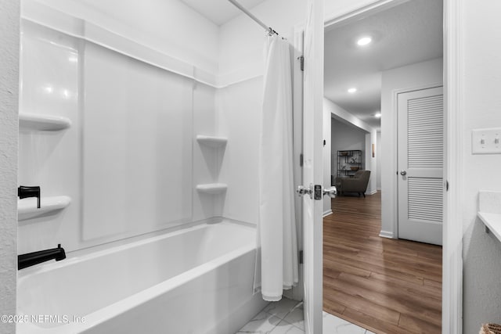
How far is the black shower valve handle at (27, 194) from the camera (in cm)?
70.8
